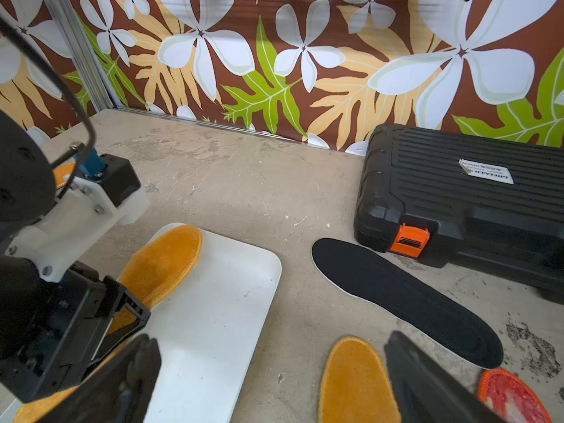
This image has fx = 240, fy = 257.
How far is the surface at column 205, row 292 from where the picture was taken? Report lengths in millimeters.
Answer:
It's roughly 310 mm from the lens.
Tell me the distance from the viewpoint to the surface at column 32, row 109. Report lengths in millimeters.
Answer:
Looks like 544 mm.
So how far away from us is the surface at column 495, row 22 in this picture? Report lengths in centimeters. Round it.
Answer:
39 cm or so.
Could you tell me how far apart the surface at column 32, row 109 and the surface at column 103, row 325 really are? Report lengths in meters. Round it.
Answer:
Estimated: 0.70 m.
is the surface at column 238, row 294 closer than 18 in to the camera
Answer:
Yes
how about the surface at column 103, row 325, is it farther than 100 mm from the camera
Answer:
Yes
